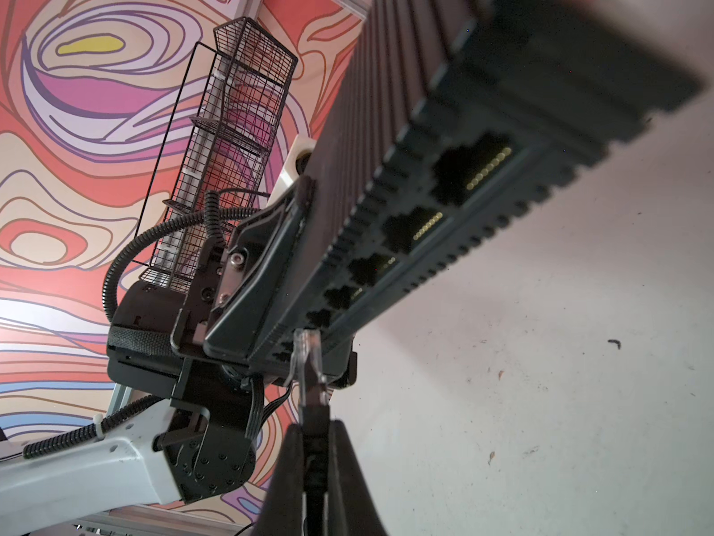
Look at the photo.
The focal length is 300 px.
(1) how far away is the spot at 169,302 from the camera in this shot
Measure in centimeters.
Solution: It's 17.9 cm away.
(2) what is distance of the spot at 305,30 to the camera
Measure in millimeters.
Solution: It's about 526 mm away.
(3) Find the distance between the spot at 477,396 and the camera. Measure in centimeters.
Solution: Around 30.2 cm.
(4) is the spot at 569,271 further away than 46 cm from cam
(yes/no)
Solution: No
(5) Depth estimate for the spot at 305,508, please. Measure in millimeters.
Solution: It's about 76 mm away.
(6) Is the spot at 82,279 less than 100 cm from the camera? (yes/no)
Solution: Yes
